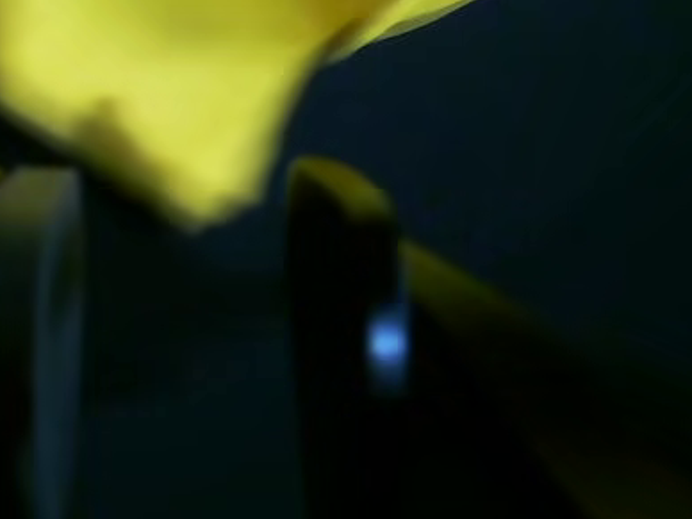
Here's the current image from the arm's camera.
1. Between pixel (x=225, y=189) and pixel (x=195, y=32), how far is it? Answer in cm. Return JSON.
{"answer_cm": 4.3}
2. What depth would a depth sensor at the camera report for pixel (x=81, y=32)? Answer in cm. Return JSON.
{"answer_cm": 22.9}
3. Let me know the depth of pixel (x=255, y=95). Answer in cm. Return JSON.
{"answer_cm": 26.3}
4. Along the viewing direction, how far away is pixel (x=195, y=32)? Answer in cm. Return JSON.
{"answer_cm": 24.7}
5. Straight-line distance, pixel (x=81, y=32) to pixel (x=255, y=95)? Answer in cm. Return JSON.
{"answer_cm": 5.3}
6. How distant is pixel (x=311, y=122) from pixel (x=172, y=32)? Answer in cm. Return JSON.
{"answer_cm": 5.2}
